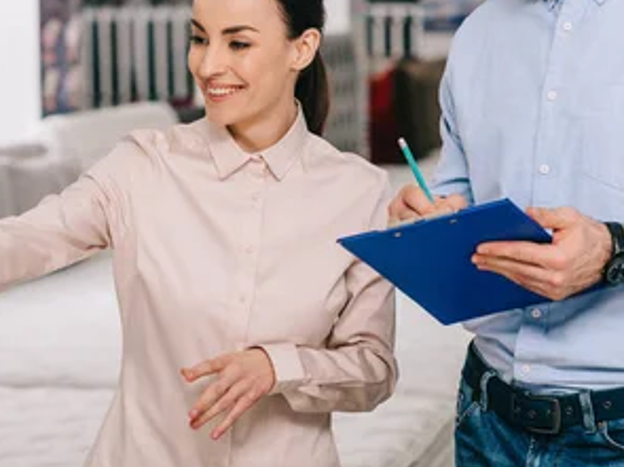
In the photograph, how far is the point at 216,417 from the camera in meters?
2.27

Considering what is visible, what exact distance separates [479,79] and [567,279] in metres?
0.43

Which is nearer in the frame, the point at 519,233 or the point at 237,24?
the point at 519,233

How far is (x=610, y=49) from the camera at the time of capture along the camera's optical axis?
212 cm

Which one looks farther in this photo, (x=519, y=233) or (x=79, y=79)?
(x=79, y=79)

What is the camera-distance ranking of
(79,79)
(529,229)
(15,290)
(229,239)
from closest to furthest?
(529,229), (229,239), (15,290), (79,79)

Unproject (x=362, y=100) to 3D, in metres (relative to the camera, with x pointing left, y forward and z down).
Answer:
(-0.30, 11.56, -0.80)

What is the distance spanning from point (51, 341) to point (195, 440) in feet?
11.4

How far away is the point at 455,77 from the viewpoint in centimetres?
227

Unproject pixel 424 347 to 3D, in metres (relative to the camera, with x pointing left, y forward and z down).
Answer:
(-0.32, 5.54, 0.33)

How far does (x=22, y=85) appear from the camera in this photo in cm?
787

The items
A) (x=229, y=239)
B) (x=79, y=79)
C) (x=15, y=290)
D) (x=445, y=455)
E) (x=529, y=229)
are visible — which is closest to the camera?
(x=529, y=229)

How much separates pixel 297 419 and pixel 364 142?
30.8ft

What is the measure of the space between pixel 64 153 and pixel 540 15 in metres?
5.66

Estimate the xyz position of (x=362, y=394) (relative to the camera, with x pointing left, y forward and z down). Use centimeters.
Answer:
(-6, 227, 19)

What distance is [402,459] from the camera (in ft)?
13.5

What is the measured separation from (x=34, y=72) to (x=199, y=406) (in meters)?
5.97

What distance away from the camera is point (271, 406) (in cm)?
228

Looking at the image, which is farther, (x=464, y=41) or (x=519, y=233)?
(x=464, y=41)

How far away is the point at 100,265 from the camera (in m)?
7.30

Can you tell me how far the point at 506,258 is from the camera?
1908 mm

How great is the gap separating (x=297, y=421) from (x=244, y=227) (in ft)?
0.79

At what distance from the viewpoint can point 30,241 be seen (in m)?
2.23
